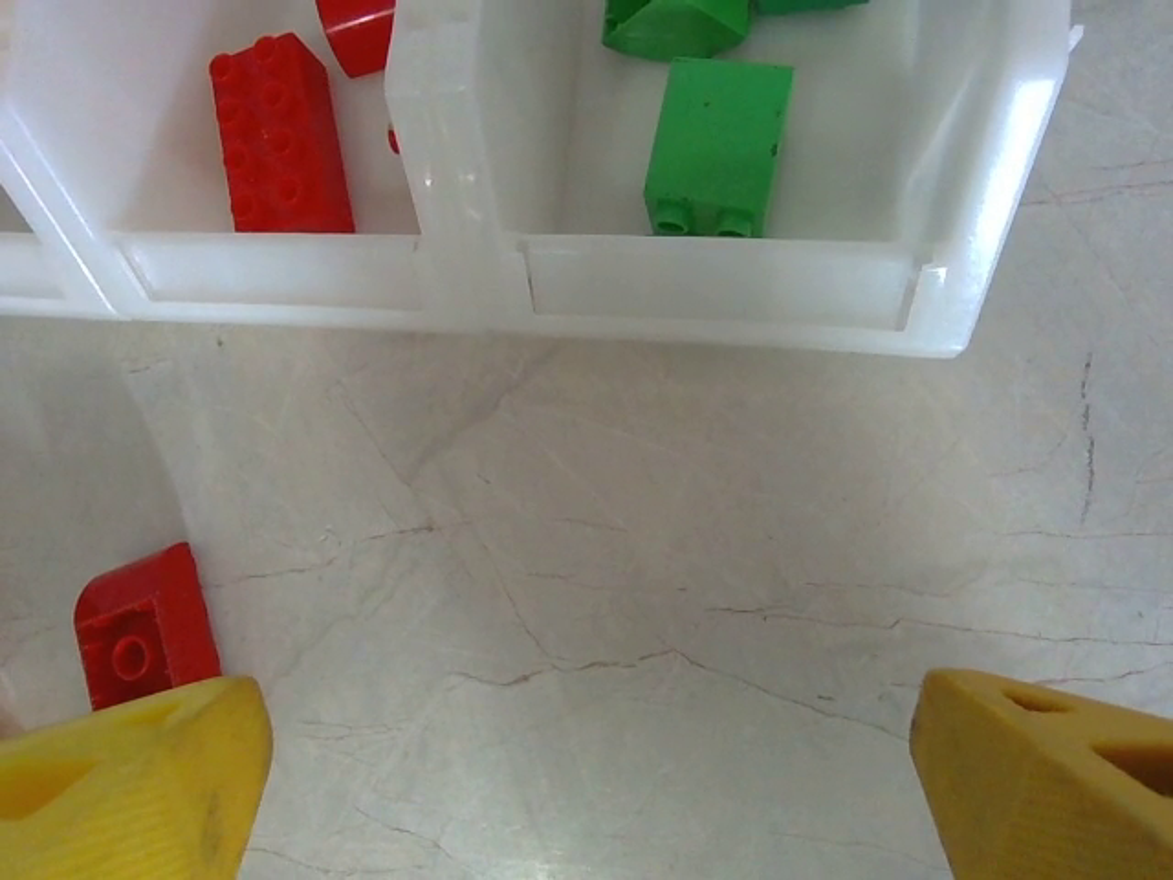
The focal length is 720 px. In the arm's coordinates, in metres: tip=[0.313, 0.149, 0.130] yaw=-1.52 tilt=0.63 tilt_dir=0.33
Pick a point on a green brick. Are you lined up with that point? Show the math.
Green brick: pixel (723, 118)
Spot straight below the gripper: (669, 623)
Gap right in the image ≈ 0.021 m
Gap up in the image ≈ 0.129 m
Image right, in the arm's axes = (cos(yaw), sin(yaw)) = (cos(-1.52), sin(-1.52)) = (0.051, -0.999)
Image up, in the arm's axes = (-sin(yaw), cos(yaw)) = (0.999, 0.051)
Move = gap right × image right + gap up × image up = 0.021 × (0.051, -0.999) + 0.129 × (0.999, 0.051) = (0.130, -0.014) m
New position = tip + move = (0.313, 0.149) + (0.130, -0.014) = (0.443, 0.135) m
Length of the move = √(0.130² + (-0.014)²) = 0.131 m
Lined up (within 0.02 m)? 0.131 ≥ 0.02, so no
